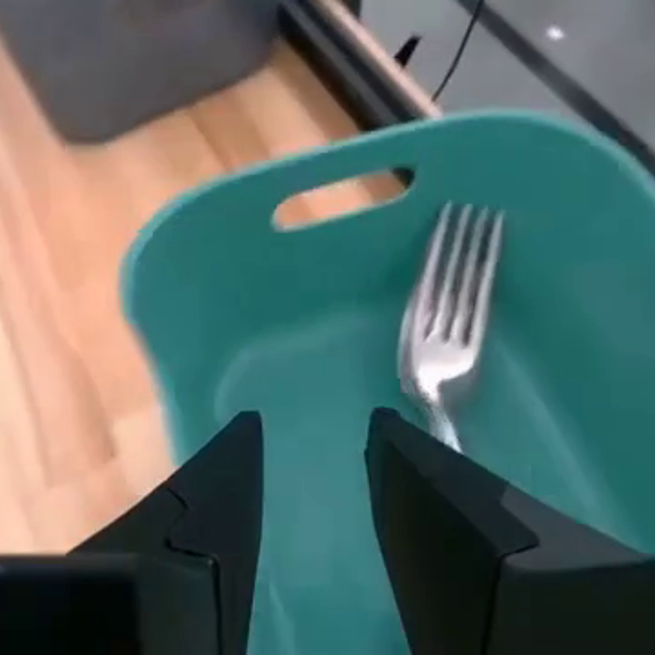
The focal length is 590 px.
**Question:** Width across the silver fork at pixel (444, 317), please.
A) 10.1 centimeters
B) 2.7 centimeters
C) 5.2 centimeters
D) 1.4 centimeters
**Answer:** B) 2.7 centimeters

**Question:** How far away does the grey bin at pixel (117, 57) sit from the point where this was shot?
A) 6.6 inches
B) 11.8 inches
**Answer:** B) 11.8 inches

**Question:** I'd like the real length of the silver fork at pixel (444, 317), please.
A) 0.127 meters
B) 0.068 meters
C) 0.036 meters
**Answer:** B) 0.068 meters

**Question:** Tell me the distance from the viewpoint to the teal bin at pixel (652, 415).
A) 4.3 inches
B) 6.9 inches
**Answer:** B) 6.9 inches

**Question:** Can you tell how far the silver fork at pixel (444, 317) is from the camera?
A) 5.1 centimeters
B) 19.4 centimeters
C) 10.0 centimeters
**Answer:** B) 19.4 centimeters

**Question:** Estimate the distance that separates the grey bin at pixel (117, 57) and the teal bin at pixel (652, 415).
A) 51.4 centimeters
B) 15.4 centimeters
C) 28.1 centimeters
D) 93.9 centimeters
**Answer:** C) 28.1 centimeters

